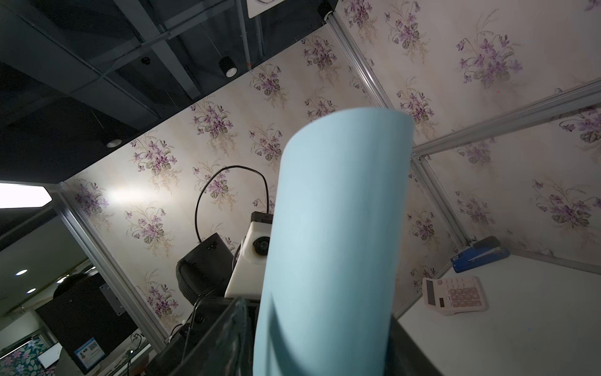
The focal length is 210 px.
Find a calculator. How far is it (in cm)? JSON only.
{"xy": [454, 295], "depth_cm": 61.8}
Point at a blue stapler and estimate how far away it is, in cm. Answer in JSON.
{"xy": [487, 251], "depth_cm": 66.2}
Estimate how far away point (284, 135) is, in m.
0.754
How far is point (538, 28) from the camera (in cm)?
39.3
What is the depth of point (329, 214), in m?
0.065
